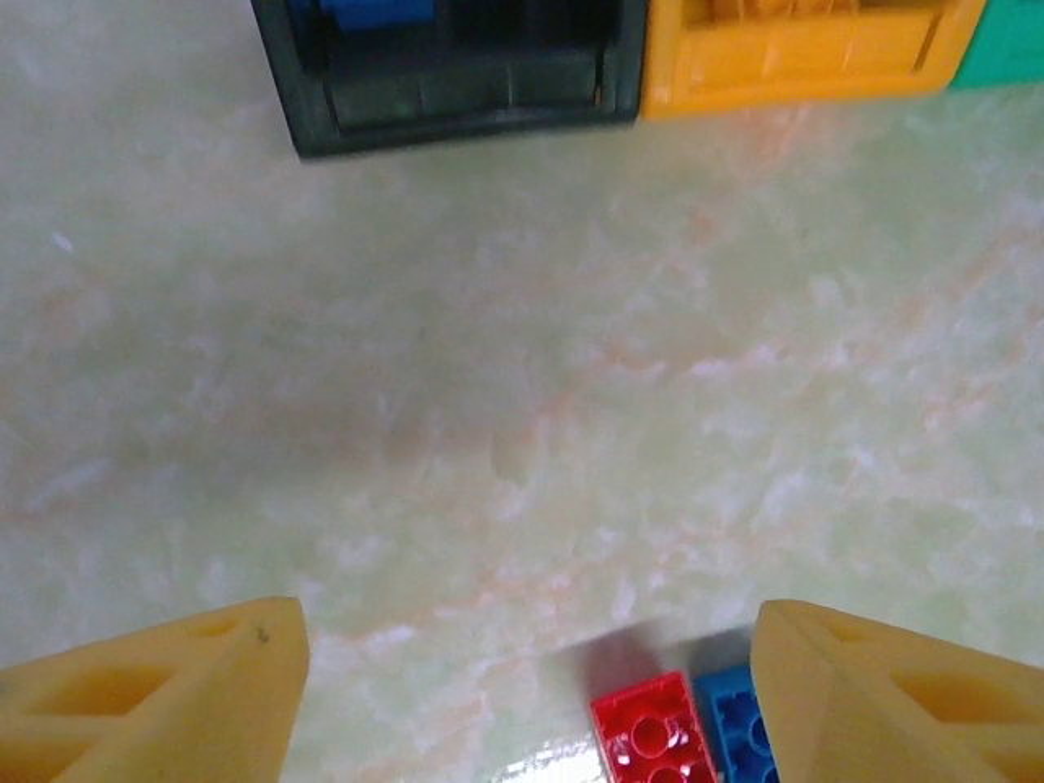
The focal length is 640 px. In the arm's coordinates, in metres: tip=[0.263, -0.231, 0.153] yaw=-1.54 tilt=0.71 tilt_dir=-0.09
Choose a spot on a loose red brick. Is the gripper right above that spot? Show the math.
Loose red brick: pixel (653, 734)
Going straight down, the gripper lands at: (491, 549)
Offset right in the image ≈ 0.052 m
Offset up in the image ≈ -0.057 m
Image right, in the arm's axes = (cos(yaw), sin(yaw)) = (cos(-1.54), sin(-1.54)) = (0.031, -1.000)
Image up, in the arm's axes = (-sin(yaw), cos(yaw)) = (1.000, 0.031)
Move = offset right * image right + offset up * image up = 0.052 * (0.031, -1.000) + (-0.057) * (1.000, 0.031) = (-0.055, -0.054) m
Goal = tip + move = (0.263, -0.231) + (-0.055, -0.054) = (0.208, -0.285) m
Distance to move = sqrt((-0.055)^2 + (-0.054)^2) = 0.077 m
Lined up (within 0.02 m)? 0.077 >= 0.02, so no
